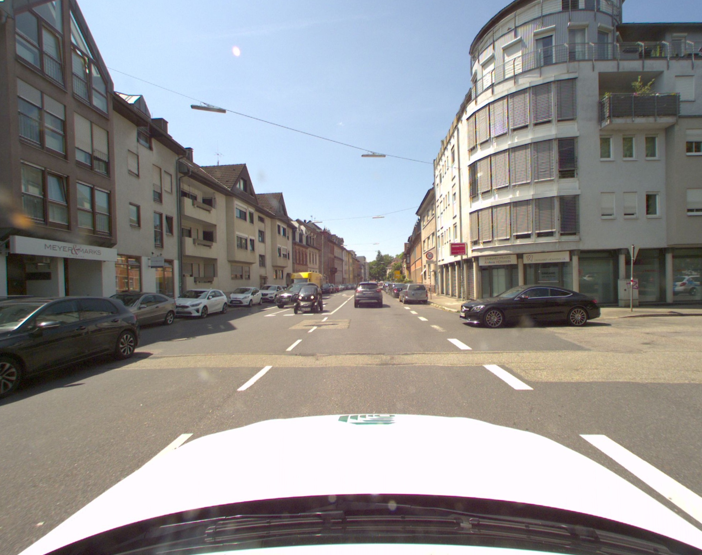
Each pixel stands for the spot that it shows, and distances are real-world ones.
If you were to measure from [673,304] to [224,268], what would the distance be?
30.4 metres

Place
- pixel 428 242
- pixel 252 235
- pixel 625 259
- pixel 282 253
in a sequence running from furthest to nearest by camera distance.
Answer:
pixel 282 253, pixel 428 242, pixel 252 235, pixel 625 259

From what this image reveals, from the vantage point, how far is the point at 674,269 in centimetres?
1689

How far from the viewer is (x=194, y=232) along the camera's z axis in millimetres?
28293

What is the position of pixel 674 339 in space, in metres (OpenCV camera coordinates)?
(8.07, 1.53, 8.38)

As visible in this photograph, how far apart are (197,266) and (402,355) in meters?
25.2

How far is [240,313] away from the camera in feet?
64.3

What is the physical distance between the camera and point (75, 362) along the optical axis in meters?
6.60

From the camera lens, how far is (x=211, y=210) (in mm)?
27805

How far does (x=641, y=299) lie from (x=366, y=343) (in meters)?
15.2

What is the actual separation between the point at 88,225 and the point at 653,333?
21180 mm

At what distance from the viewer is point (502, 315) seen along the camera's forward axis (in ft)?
35.9

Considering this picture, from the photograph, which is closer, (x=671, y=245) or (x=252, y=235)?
(x=671, y=245)

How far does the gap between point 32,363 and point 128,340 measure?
7.49 feet

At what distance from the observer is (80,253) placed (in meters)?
15.0

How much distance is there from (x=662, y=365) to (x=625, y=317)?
31.3ft

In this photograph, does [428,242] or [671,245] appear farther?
[428,242]

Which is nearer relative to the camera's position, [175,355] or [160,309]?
[175,355]

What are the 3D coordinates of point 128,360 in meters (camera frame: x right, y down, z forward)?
(-4.76, 1.76, 7.60)

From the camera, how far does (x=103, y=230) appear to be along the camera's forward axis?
16442 millimetres

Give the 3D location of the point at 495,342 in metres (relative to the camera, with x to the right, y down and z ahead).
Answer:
(3.58, 1.60, 8.50)

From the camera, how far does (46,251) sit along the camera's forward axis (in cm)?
1338

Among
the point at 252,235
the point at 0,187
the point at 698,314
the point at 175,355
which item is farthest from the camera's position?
the point at 252,235
